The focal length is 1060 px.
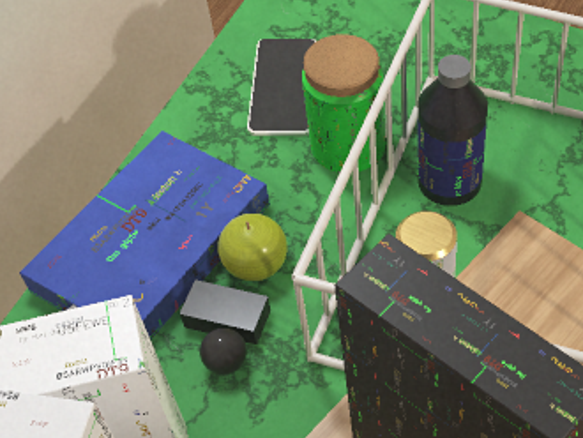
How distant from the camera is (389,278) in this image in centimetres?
69.4

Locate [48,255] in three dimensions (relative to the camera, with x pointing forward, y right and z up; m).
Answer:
(1.055, -0.228, -0.036)

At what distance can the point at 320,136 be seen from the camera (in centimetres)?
109.0

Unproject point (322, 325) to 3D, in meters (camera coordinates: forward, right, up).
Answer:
(1.005, 0.029, -0.101)

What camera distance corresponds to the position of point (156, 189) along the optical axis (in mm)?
1092

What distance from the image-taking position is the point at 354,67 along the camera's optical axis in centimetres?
103.7

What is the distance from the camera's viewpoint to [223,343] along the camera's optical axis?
968 mm

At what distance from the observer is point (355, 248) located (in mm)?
1055

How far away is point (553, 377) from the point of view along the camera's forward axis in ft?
2.092

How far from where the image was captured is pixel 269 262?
3.344 ft

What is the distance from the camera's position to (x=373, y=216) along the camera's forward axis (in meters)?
1.079
